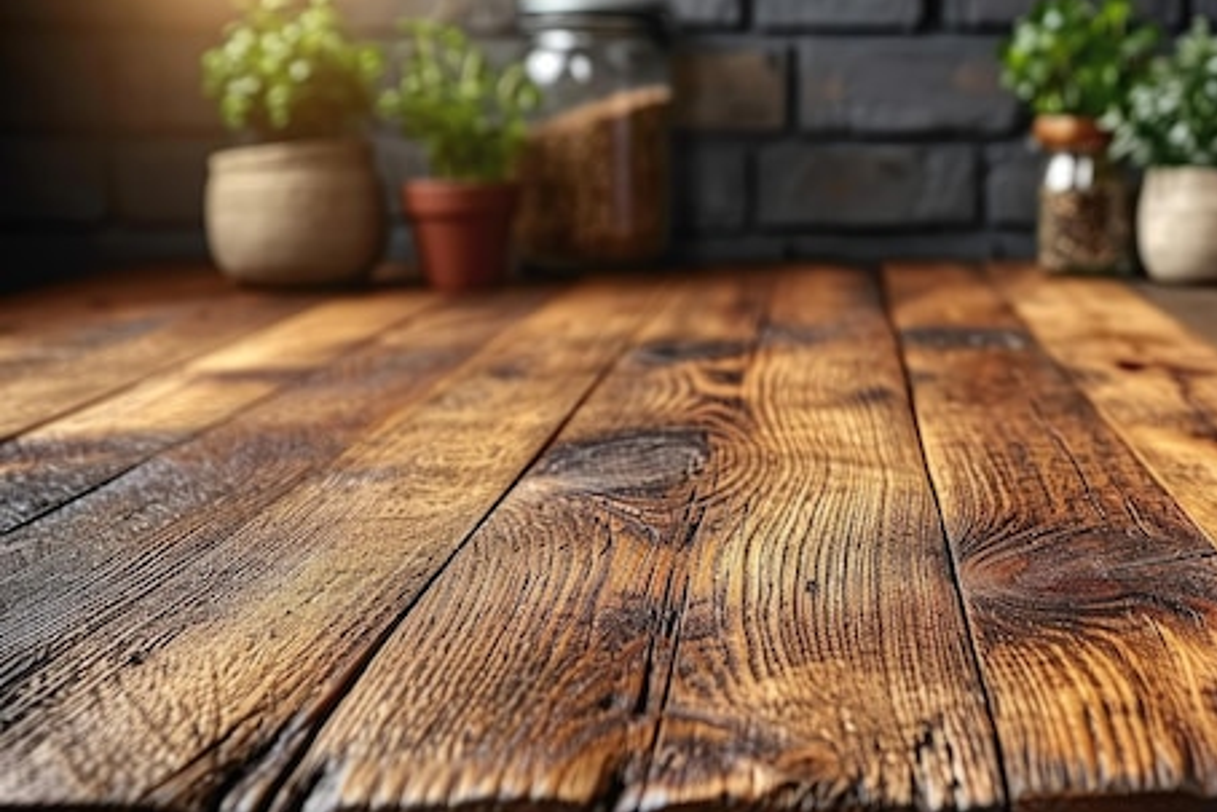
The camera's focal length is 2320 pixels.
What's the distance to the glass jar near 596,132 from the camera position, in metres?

1.67

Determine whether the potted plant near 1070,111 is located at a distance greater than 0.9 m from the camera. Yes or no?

Yes

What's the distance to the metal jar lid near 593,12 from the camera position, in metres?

1.66

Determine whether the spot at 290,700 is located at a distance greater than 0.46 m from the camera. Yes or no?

Yes

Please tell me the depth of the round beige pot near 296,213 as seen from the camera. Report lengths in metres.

1.58

